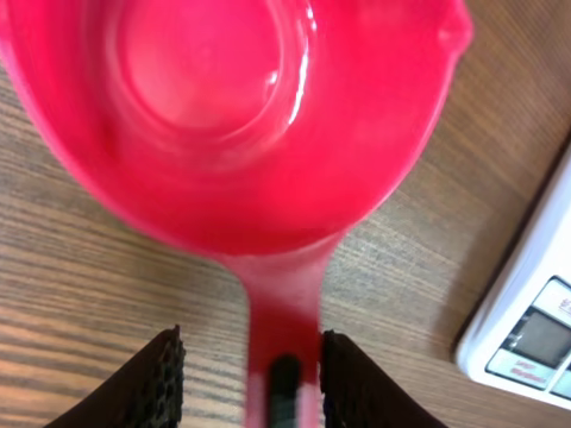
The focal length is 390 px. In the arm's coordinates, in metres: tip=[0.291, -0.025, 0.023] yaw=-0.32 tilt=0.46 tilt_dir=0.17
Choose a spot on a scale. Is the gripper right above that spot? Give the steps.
Scale: pixel (547, 348)
Going straight down, the gripper lands at: (211, 291)
Error right in the image ≈ 0.171 m
Error up in the image ≈ -0.055 m
Image right, in the arm's axes = (cos(yaw), sin(yaw)) = (cos(-0.32), sin(-0.32)) = (0.949, -0.315)
Image up, in the arm's axes = (-sin(yaw), cos(yaw)) = (0.315, 0.949)
Move = error right × image right + error up × image up = 0.171 × (0.949, -0.315) + (-0.055) × (0.315, 0.949) = (0.145, -0.106) m
Target = tip + move = (0.291, -0.025) + (0.145, -0.106) = (0.436, -0.131) m
Length of the move = √(0.145² + (-0.106)²) = 0.180 m
Lined up (within 0.02 m)? 0.180 ≥ 0.02, so no
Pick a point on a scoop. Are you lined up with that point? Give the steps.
Scoop: pixel (236, 113)
Going straight down, the gripper lands at: (211, 291)
Error right in the image ≈ 0.006 m
Error up in the image ≈ 0.058 m
Image right, in the arm's axes = (cos(yaw), sin(yaw)) = (cos(-0.32), sin(-0.32)) = (0.949, -0.315)
Image up, in the arm's axes = (-sin(yaw), cos(yaw)) = (0.315, 0.949)
Move = error right × image right + error up × image up = 0.006 × (0.949, -0.315) + 0.058 × (0.315, 0.949) = (0.024, 0.053) m
Target = tip + move = (0.291, -0.025) + (0.024, 0.053) = (0.315, 0.028) m
Length of the move = √(0.024² + 0.053²) = 0.058 m
Lined up (within 0.02 m)? 0.058 ≥ 0.02, so no
